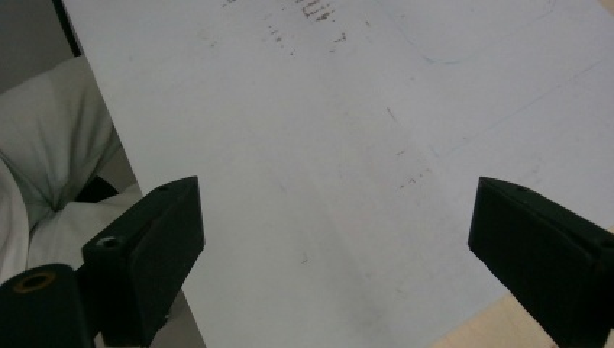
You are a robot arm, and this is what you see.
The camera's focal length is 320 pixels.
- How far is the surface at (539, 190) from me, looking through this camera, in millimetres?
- I'd estimate 276 millimetres.
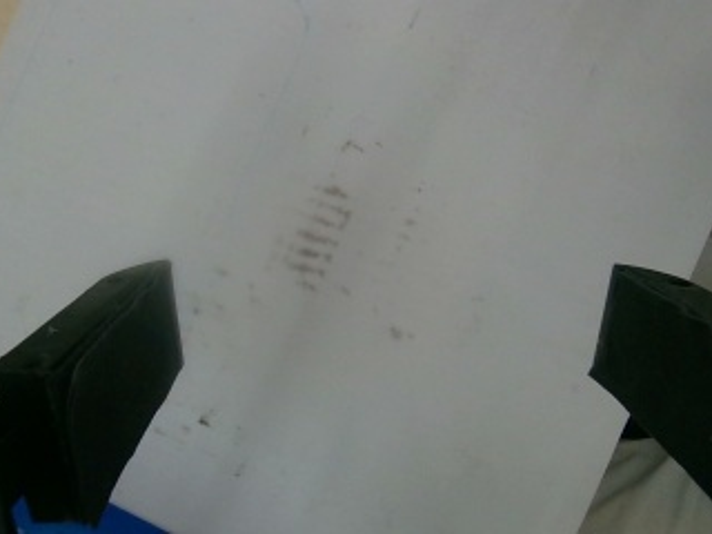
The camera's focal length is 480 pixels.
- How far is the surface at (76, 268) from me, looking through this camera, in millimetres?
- I'd estimate 329 millimetres.
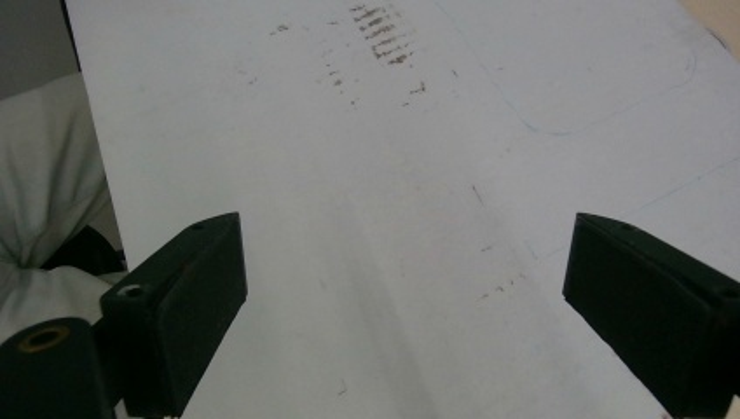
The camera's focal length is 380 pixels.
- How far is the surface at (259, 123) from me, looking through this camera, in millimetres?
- I'd estimate 288 millimetres.
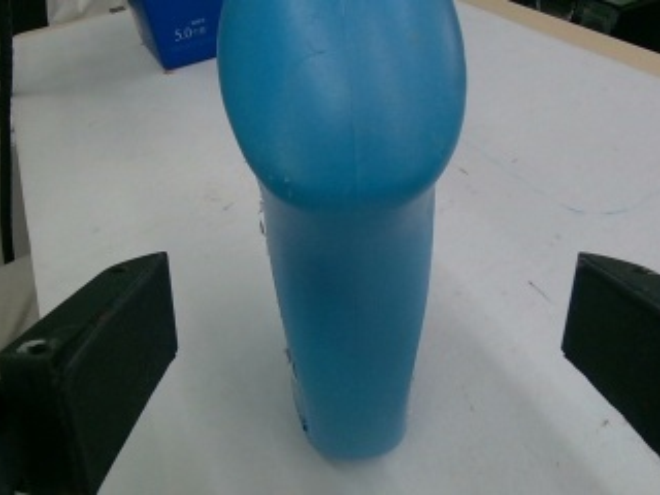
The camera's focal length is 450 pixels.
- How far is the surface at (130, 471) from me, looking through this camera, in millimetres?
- I'd estimate 186 millimetres.
